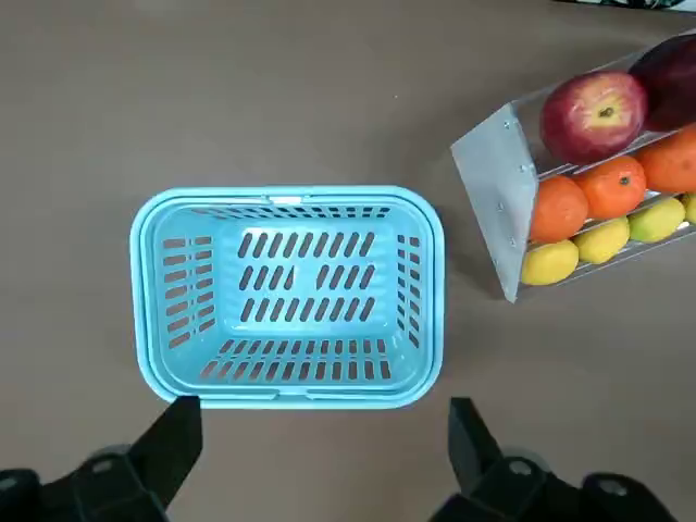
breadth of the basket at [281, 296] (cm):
31.8
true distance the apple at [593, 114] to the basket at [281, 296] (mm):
438
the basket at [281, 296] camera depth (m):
0.614
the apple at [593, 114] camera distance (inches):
13.4
